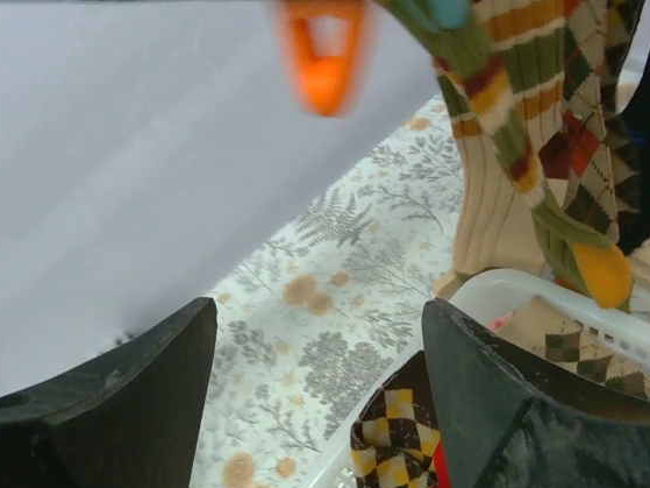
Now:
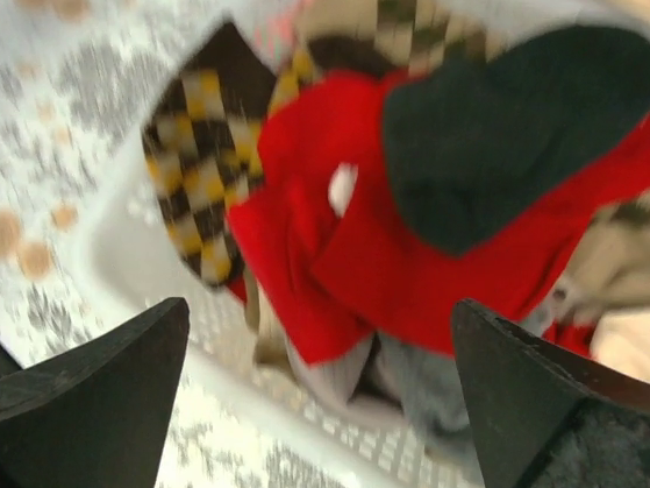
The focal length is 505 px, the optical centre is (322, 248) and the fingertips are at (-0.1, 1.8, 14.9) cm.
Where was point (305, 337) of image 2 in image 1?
out of view
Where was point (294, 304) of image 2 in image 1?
out of view
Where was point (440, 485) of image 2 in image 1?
out of view
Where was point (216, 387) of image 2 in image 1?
out of view
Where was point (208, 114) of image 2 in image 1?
[402, 416]
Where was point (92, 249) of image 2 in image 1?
out of view
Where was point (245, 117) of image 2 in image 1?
[430, 422]
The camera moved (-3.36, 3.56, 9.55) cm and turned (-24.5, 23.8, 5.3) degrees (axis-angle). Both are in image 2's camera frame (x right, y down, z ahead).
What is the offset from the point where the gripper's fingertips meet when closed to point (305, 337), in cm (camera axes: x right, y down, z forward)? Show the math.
Match in image 1: out of view, so can't triangulate
Depth by eye ≈ 22.2 cm
Right of the camera = (x - centre x) × depth / focal length = (305 - 322) × 22.2 / 505 = -0.7 cm
Down from the camera = (y - centre y) × depth / focal length = (337 - 248) × 22.2 / 505 = 3.9 cm
From the fingertips = (right, down, depth) - fingertips = (-0.7, 3.9, 22.2) - (-0.1, 1.8, 14.9) = (-0.6, 2.1, 7.3) cm
Between the fingers? no
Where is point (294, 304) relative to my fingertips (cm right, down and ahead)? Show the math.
Match in image 1: out of view, so can't triangulate
Depth by eye ≈ 22.0 cm
Right of the camera = (x - centre x) × depth / focal length = (294 - 322) × 22.0 / 505 = -1.2 cm
Down from the camera = (y - centre y) × depth / focal length = (304 - 248) × 22.0 / 505 = 2.4 cm
From the fingertips = (right, down, depth) - fingertips = (-1.2, 2.4, 22.0) - (-0.1, 1.8, 14.9) = (-1.1, 0.6, 7.1) cm
Between the fingers? no
